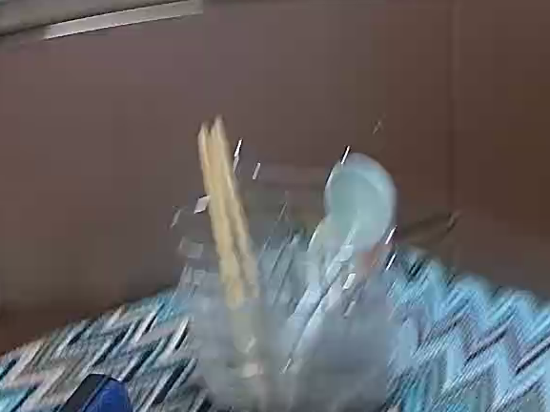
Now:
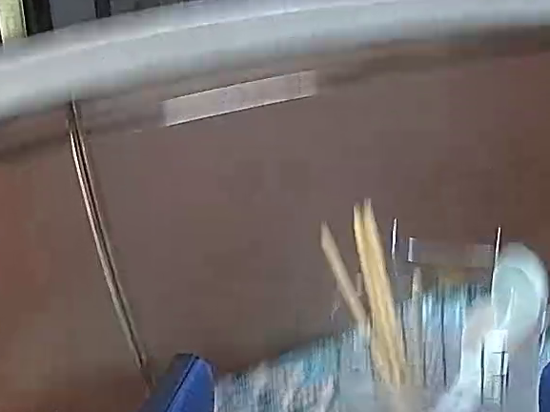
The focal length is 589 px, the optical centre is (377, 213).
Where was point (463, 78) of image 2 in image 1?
[332, 12]
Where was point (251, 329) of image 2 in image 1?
[107, 267]
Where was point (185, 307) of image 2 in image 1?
[39, 242]
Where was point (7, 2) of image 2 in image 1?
out of view
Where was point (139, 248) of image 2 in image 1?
out of view
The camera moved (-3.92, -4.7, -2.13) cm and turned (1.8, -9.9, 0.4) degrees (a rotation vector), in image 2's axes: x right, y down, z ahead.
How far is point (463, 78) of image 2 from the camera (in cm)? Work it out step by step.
Same point in image 1: (332, 12)
Lens distortion: too large to triangulate
Depth by eye ≈ 62.1 cm
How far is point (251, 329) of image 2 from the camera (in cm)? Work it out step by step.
Same point in image 1: (107, 267)
Lens distortion: too large to triangulate
Depth by eye ≈ 58.3 cm
